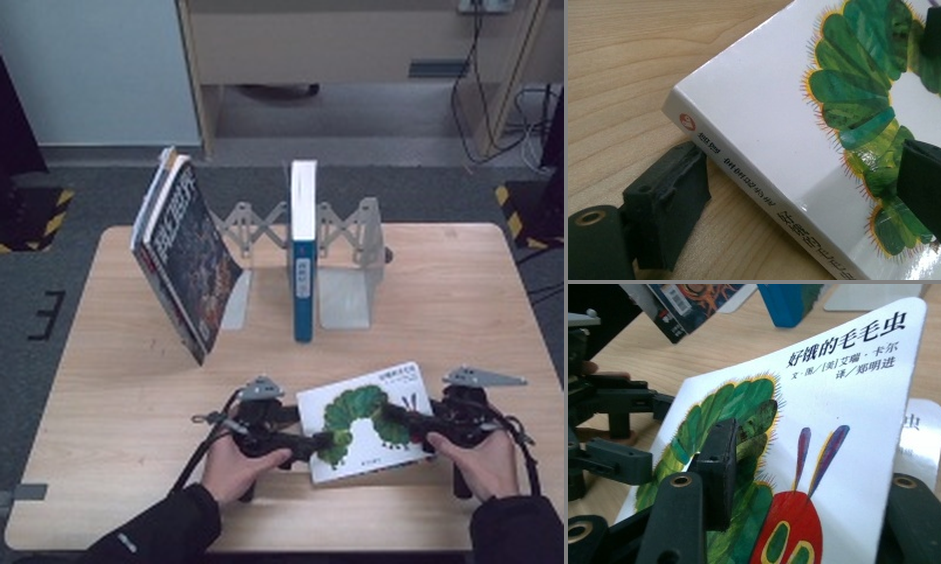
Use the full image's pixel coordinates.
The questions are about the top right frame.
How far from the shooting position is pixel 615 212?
0.197ft

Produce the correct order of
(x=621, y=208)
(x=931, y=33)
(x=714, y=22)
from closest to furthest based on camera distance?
(x=621, y=208)
(x=931, y=33)
(x=714, y=22)

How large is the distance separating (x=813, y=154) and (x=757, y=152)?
0.020 metres

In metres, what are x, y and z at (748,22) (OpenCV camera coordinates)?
(-0.004, -0.086, 0.187)

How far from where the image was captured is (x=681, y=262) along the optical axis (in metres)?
0.090

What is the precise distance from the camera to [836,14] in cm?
10.1

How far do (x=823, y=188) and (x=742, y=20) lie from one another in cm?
15.0

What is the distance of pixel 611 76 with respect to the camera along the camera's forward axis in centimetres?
11.9

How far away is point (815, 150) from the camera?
3.30 inches

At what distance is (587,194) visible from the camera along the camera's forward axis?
0.298 ft

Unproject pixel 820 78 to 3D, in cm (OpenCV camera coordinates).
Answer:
(2.4, -2.3, 9.1)

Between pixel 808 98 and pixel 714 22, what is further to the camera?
pixel 714 22

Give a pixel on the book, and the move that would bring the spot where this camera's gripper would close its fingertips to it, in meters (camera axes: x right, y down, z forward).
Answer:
(775, 117), offset (-0.013, -0.015, -0.031)

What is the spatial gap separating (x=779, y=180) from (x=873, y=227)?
4.0 centimetres

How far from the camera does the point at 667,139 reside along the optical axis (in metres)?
0.113

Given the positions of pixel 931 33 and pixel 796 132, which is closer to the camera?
pixel 796 132

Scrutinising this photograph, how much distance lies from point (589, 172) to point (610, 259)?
0.058 meters

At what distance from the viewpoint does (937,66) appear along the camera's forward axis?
13.7cm
